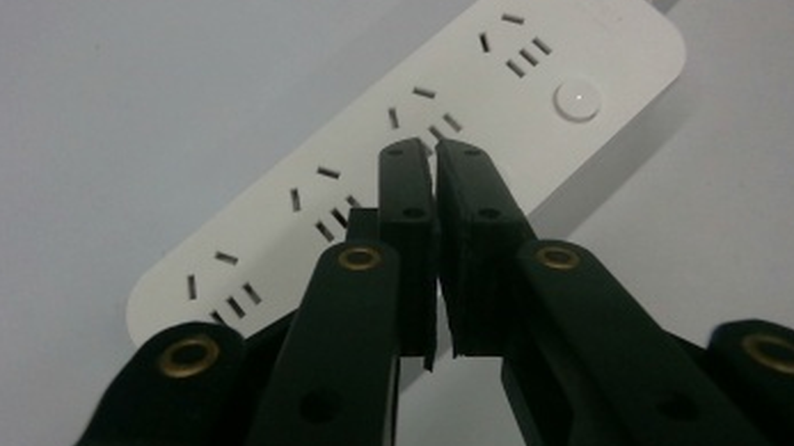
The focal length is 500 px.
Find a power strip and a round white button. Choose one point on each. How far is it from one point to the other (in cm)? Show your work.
Power strip: at (541, 72), depth ≈ 16.8 cm
Round white button: at (577, 97), depth ≈ 16.3 cm
Offset across the image ≈ 1.4 cm
Depth offset = 16.8 − 16.3 = 0.5 cm
Straight-line distance = √(offset across the image² + depth offset²) = √(1.4² + 0.5²) = 1.5 cm
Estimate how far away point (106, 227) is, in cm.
19.2
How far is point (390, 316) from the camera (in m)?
0.065
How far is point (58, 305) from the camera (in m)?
0.184
